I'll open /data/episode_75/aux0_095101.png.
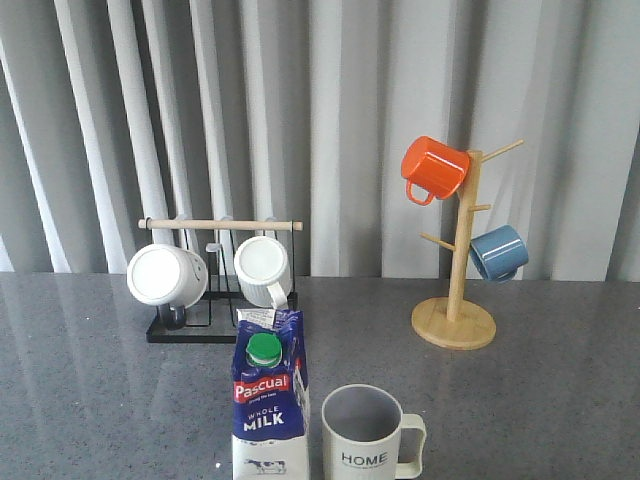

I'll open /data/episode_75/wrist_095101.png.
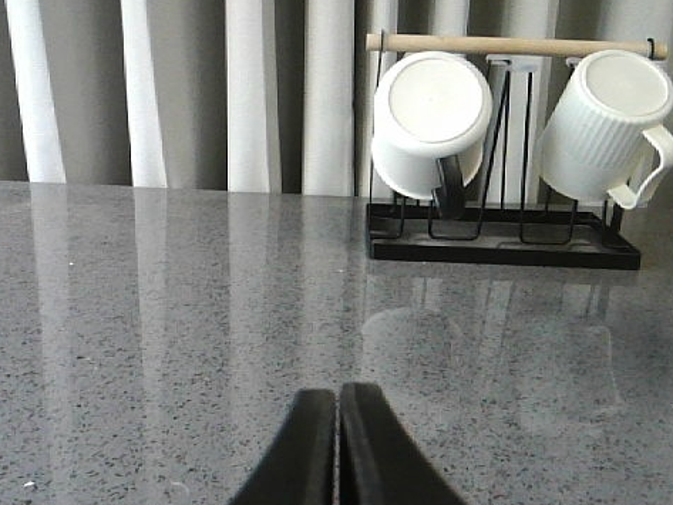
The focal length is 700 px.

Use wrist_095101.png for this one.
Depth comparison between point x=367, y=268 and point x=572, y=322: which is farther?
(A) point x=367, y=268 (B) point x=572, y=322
A
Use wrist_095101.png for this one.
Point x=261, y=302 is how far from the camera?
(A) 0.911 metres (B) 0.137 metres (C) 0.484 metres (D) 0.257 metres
C
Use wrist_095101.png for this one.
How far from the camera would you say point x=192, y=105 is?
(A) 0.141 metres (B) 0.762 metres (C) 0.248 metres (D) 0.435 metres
B
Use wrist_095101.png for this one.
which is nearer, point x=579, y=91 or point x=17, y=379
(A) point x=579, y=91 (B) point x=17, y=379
B
